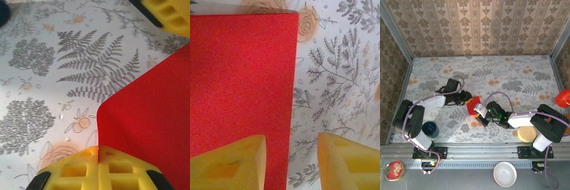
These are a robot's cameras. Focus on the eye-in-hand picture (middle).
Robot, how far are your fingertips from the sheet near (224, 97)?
about 5.9 cm

